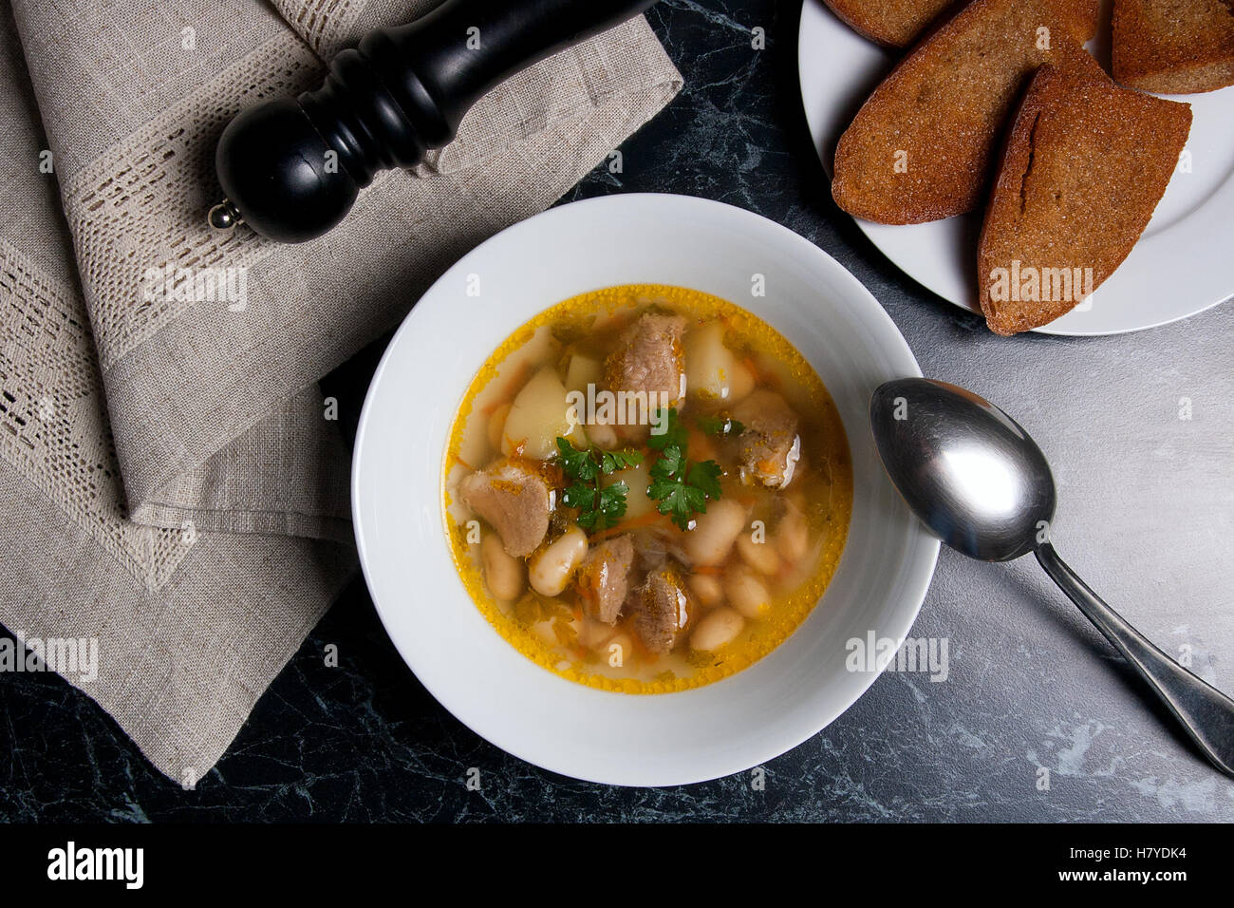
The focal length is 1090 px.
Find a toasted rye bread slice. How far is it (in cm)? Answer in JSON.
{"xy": [1072, 194], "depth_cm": 38.7}
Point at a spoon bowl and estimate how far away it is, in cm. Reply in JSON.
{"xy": [963, 467], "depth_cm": 36.2}
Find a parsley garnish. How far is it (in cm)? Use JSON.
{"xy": [680, 476], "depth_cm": 38.1}
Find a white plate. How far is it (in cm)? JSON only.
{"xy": [420, 535], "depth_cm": 37.8}
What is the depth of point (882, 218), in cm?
38.1
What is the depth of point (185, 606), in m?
0.394
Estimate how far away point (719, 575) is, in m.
0.386
